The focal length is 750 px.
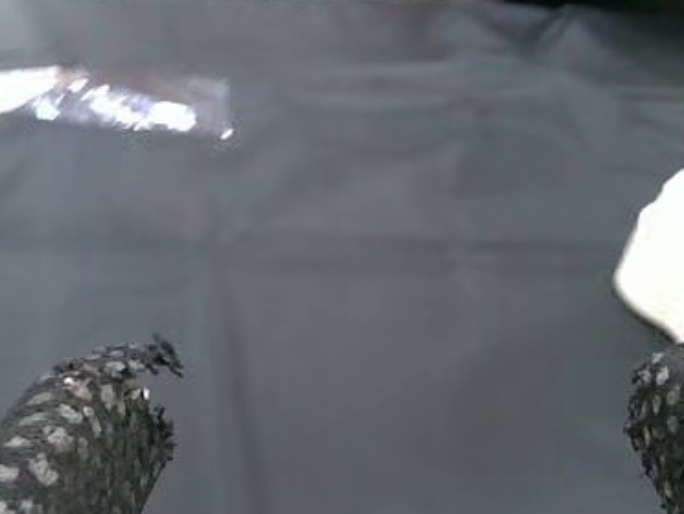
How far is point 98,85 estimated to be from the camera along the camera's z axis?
0.400 meters

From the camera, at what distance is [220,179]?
13.78 inches

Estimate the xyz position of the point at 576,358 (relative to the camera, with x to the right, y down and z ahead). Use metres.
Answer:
(0.092, 0.040, 0.291)

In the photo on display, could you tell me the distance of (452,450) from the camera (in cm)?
24.2

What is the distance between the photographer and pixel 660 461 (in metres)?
0.090

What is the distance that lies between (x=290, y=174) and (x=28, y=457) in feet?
0.997

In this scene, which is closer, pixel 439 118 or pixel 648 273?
pixel 648 273

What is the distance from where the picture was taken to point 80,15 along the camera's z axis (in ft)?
1.530

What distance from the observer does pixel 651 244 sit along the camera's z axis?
11.90 inches

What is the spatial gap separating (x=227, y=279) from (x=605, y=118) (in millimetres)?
298

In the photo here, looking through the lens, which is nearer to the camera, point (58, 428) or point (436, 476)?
point (58, 428)

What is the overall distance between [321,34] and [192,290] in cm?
28.8

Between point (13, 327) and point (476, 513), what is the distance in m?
0.166

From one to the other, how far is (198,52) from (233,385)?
271mm

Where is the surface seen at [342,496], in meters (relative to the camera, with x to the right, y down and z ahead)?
(0.000, 0.073, 0.221)

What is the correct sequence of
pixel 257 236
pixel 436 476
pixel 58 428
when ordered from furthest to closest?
pixel 257 236
pixel 436 476
pixel 58 428

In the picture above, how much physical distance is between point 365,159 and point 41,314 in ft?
0.623

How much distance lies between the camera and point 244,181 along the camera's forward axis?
1.156 feet

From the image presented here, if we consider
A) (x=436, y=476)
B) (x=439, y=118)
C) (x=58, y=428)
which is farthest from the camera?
(x=439, y=118)

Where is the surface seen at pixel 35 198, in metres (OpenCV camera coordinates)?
(-0.129, -0.025, 0.313)

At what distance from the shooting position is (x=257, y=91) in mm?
431

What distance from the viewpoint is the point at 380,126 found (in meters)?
0.423
